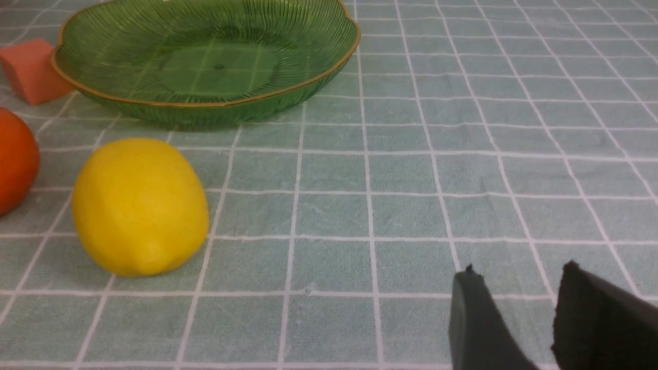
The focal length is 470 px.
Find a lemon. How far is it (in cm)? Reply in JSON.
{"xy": [138, 202], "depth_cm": 23.1}
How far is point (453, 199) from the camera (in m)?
0.311
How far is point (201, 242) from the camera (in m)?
0.261
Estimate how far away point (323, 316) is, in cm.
24.4
